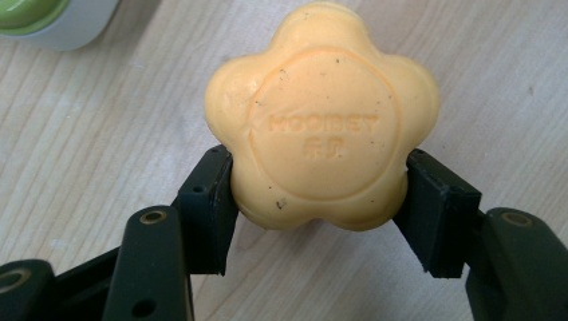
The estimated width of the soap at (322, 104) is 0.05 meters.
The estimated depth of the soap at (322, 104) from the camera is 0.06 meters.
